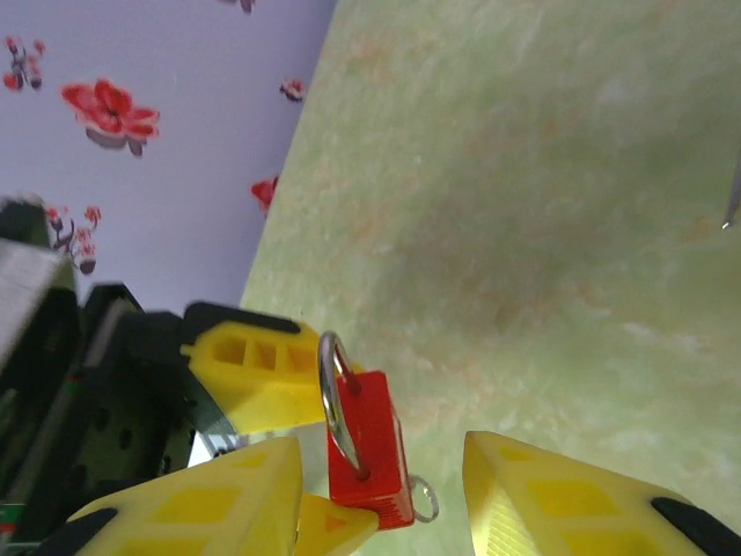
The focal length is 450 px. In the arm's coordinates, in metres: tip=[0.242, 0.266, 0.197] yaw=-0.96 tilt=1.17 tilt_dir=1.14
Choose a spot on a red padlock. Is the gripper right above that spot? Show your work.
Red padlock: at (368, 477)
Going straight down, the gripper lands at: (702, 479)
Error right in the picture: about -0.031 m
Error up in the picture: about -0.001 m
Picture right, in the arm's axes = (cos(yaw), sin(yaw)) = (cos(-0.96), sin(-0.96)) = (0.574, -0.819)
Picture up, in the arm's axes = (-sin(yaw), cos(yaw)) = (0.819, 0.574)
Move = error right * picture right + error up * picture up = -0.031 * (0.574, -0.819) + (-0.001) * (0.819, 0.574) = (-0.019, 0.025) m
Goal = tip + move = (0.242, 0.266) + (-0.019, 0.025) = (0.223, 0.291) m
Distance to move = sqrt((-0.019)^2 + 0.025^2) = 0.031 m
Lined up (within 0.02 m)? 0.031 >= 0.02, so no
